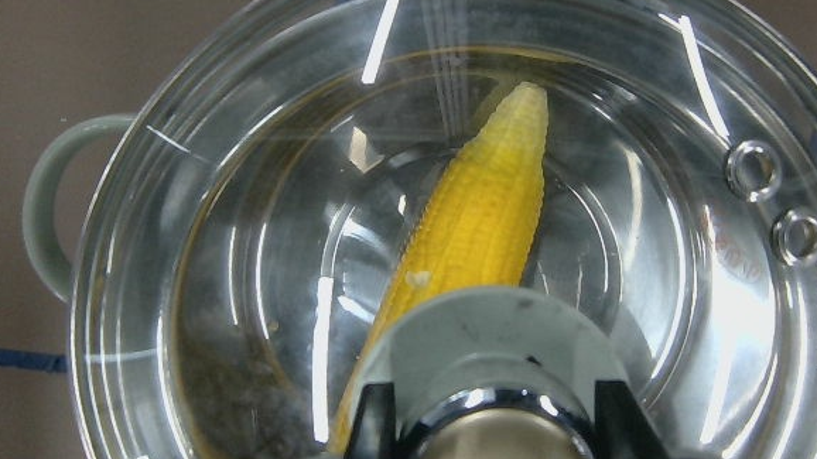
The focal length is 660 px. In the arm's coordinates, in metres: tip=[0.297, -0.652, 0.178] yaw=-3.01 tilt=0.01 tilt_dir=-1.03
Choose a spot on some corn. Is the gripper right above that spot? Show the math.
Corn: at (472, 237)
Where the gripper would land: (493, 417)
Gap right in the picture ≈ -0.002 m
Gap up in the picture ≈ 0.029 m
Picture right, in the arm's axes = (cos(yaw), sin(yaw)) = (cos(-3.01), sin(-3.01)) = (-0.991, -0.131)
Picture up, in the arm's axes = (-sin(yaw), cos(yaw)) = (0.131, -0.991)
Move = gap right × picture right + gap up × picture up = -0.002 × (-0.991, -0.131) + 0.029 × (0.131, -0.991) = (0.006, -0.028) m
New position = tip + move = (0.297, -0.652) + (0.006, -0.028) = (0.303, -0.680) m
Length of the move = √(0.006² + (-0.028)²) = 0.029 m
Lined up (within 0.02 m)? 0.029 ≥ 0.02, so no
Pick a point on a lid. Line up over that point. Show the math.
Lid: at (673, 247)
Where the gripper would land: (493, 417)
Gap right in the picture ≈ 0.084 m
Gap up in the picture ≈ 0.016 m
Picture right, in the arm's axes = (cos(yaw), sin(yaw)) = (cos(-3.01), sin(-3.01)) = (-0.991, -0.131)
Picture up, in the arm's axes = (-sin(yaw), cos(yaw)) = (0.131, -0.991)
Move = gap right × picture right + gap up × picture up = 0.084 × (-0.991, -0.131) + 0.016 × (0.131, -0.991) = (-0.081, -0.027) m
New position = tip + move = (0.297, -0.652) + (-0.081, -0.027) = (0.216, -0.679) m
Length of the move = √((-0.081)² + (-0.027)²) = 0.085 m
Lined up to begin with (within 0.02 m)? 0.085 ≥ 0.02, so no
